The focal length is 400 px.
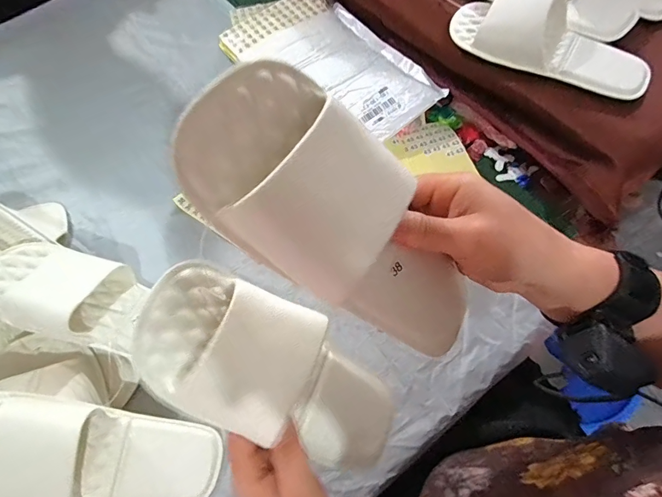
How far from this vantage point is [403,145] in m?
0.565

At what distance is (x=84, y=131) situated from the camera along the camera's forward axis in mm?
623

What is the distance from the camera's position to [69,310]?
1.333 ft

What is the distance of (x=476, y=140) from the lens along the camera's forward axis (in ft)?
1.842

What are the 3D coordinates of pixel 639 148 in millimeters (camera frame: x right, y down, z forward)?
(342, -111, 441)

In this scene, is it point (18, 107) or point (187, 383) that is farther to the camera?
point (18, 107)

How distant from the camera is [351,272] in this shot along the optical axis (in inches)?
7.92

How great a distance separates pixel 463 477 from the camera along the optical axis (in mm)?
337

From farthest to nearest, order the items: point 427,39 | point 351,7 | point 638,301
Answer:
point 351,7 > point 427,39 > point 638,301

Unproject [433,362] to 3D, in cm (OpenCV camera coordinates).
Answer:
(11.4, 12.7, 44.6)

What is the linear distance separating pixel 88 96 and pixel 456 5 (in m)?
0.584

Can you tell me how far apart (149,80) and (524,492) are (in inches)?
28.97

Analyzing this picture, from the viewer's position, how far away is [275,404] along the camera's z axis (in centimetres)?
26.4

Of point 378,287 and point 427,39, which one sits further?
point 427,39

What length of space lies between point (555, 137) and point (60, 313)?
1.902 ft

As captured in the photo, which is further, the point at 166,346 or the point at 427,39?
the point at 427,39

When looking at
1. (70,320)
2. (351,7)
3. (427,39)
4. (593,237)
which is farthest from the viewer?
(351,7)

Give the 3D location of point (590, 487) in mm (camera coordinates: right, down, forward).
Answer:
(167, 154, 257)

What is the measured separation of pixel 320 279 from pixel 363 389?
0.180m

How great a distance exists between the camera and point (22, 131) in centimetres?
62.3

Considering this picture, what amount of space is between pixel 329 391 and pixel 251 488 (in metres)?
0.088

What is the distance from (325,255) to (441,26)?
1.533 feet

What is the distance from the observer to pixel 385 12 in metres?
0.578
